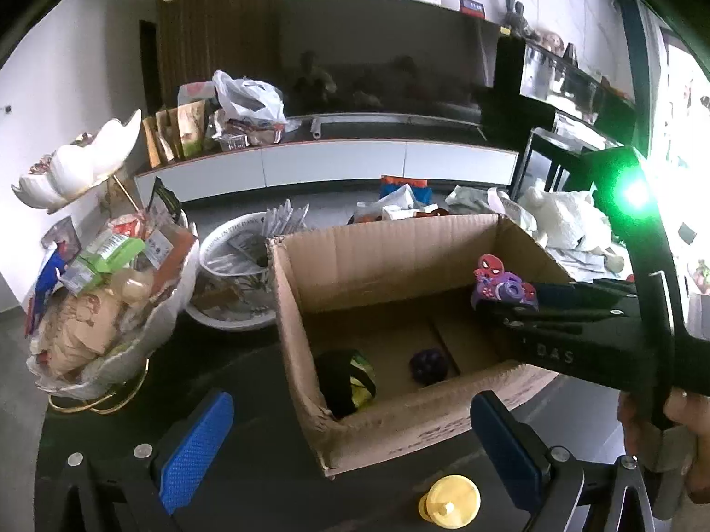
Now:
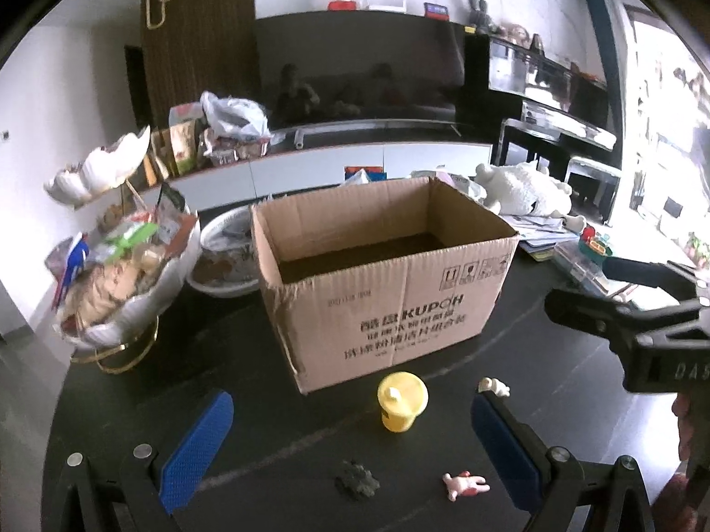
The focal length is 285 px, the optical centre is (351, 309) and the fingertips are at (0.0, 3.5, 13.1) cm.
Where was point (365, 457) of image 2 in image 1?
out of view
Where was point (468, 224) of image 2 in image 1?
[532, 272]
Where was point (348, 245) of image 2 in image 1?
[395, 298]
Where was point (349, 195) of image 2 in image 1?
[404, 234]
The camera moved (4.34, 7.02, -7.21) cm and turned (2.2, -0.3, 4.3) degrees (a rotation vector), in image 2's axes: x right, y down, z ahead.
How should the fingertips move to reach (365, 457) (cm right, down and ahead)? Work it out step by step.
In image 1: out of view, so can't triangulate
Depth by eye ≈ 24.0 cm
Right of the camera ≈ 1.4 cm
Down from the camera ≈ 13.8 cm
From the fingertips = (right, down, depth) − fingertips = (1.4, 13.8, 24.0) − (0.0, 3.5, 13.1) = (1.4, 10.3, 10.9) cm
Between the fingers? no
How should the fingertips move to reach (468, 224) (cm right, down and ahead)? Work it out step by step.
In image 1: (532, 272)
Lens distortion: too large to triangulate
Depth by eye ≈ 29.1 cm
Right of the camera ≈ 13.3 cm
Down from the camera ≈ -9.7 cm
From the fingertips = (right, down, depth) − fingertips = (13.3, -9.7, 29.1) − (0.0, 3.5, 13.1) = (13.3, -13.2, 16.0) cm
Between the fingers? no
